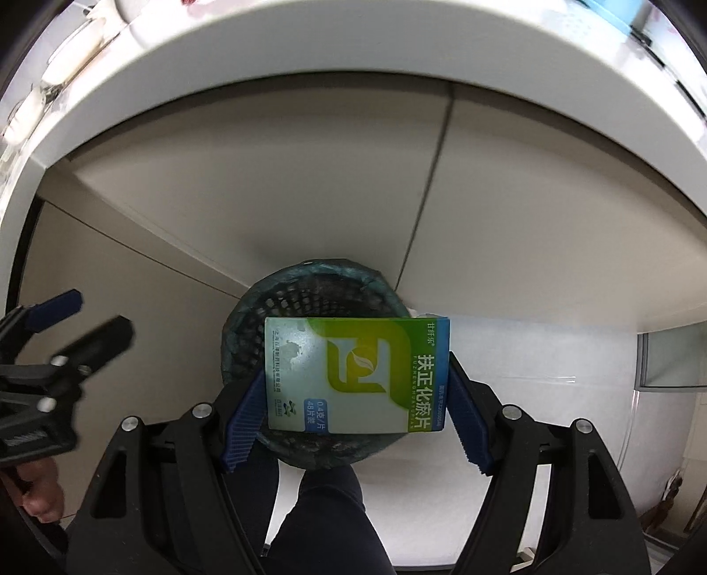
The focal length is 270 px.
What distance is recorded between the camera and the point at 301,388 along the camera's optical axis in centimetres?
9.6

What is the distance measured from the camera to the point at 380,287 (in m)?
0.35

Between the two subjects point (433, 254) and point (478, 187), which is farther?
point (433, 254)

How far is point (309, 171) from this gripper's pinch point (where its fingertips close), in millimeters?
148

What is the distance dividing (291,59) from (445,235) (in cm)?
22.0

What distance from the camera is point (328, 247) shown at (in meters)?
0.35

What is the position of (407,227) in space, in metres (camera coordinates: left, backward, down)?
(-0.047, -0.266, -0.061)

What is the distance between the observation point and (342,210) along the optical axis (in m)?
0.25

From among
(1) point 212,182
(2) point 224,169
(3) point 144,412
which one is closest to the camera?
(2) point 224,169

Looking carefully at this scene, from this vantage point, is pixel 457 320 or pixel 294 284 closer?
pixel 294 284

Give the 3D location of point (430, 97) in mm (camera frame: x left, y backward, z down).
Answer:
(-36, -111, -98)

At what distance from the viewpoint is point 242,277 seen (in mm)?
671

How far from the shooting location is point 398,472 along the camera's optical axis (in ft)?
2.35

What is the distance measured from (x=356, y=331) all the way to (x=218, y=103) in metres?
0.16

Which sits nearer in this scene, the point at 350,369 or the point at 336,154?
the point at 350,369

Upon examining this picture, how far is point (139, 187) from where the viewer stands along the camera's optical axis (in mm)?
223

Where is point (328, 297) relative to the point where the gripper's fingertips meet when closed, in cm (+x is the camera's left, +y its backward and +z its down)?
(5.0, -30.5, -2.3)

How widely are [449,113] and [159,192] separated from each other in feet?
0.99

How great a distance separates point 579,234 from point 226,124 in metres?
0.30

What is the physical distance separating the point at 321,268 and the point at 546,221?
0.898ft

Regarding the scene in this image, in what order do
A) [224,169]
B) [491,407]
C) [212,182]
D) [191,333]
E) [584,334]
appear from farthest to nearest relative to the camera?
1. [584,334]
2. [191,333]
3. [212,182]
4. [224,169]
5. [491,407]

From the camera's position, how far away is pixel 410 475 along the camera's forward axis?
70.8 centimetres

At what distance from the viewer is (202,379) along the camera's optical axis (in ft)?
1.93

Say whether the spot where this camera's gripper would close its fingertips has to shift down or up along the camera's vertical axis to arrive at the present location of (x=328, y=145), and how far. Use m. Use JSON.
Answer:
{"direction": "up", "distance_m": 0.131}

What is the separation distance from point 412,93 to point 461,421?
0.15 m

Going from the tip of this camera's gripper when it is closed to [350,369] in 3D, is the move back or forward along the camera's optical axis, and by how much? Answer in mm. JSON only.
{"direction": "back", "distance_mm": 33}

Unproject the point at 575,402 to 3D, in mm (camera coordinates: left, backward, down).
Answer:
(-779, -691, 409)
